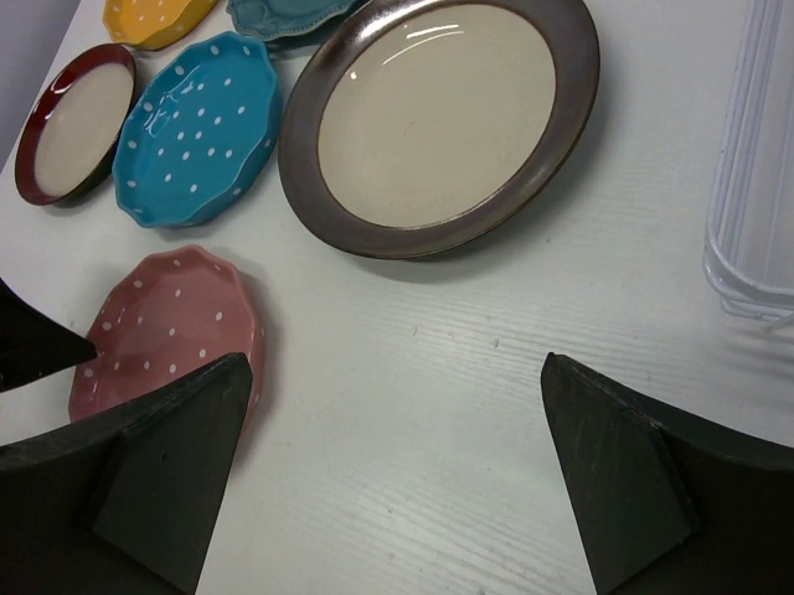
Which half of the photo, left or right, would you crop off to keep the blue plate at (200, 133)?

right

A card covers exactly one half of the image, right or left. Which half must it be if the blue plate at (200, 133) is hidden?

left

